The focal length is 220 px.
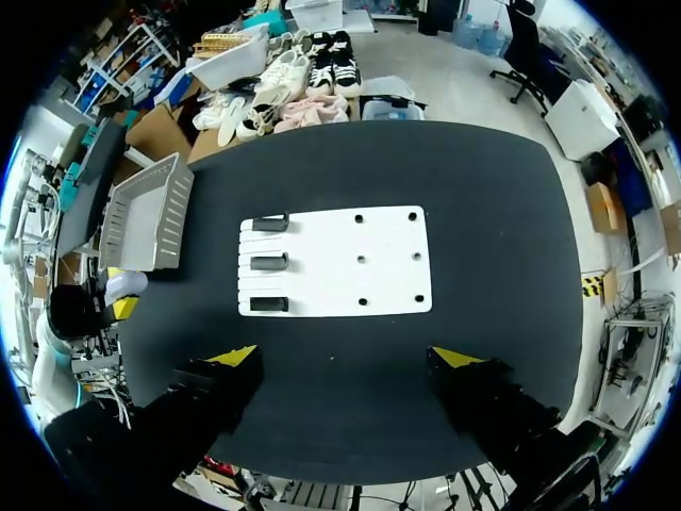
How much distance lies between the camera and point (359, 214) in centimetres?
32.0

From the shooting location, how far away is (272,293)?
0.33 meters

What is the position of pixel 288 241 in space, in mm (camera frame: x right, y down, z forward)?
(-87, -41, 339)

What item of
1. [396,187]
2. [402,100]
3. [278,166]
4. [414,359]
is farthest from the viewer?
[402,100]

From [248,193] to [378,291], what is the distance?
0.29 m

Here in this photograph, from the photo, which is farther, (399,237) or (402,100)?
(402,100)

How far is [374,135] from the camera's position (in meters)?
0.36

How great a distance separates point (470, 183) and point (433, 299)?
0.21 meters

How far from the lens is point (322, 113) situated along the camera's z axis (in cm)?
56.7

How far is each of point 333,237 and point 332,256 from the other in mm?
27

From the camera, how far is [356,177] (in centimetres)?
34.9

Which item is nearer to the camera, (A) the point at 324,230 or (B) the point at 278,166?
(A) the point at 324,230

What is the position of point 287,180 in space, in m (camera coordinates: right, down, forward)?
(-0.100, -0.152, 0.363)

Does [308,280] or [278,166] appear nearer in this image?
[308,280]

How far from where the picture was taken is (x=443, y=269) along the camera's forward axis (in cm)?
31.6

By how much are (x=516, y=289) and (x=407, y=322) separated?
0.20 m

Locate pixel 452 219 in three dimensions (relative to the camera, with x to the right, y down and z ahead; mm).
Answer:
(171, -76, 324)

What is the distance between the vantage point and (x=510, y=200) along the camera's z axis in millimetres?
316

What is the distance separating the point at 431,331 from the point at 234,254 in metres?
0.34

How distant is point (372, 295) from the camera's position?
315 millimetres

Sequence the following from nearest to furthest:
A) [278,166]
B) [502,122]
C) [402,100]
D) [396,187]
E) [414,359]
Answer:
1. [414,359]
2. [396,187]
3. [278,166]
4. [402,100]
5. [502,122]

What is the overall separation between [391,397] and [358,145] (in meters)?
0.42

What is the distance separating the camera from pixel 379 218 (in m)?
0.33
